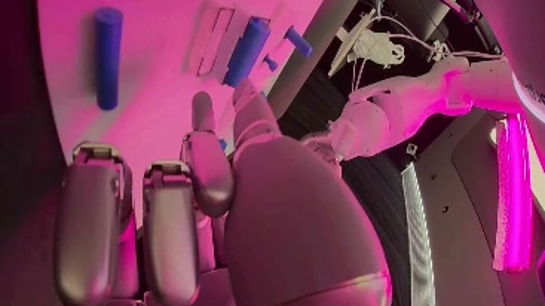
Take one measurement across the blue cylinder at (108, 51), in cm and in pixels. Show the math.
Actual size: about 4.8 cm
Edges: (108, 8), (108, 110)
Size in pixels = 110 - 8 = 102 px
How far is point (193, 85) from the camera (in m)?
0.192
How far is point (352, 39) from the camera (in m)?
1.434
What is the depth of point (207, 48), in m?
0.152
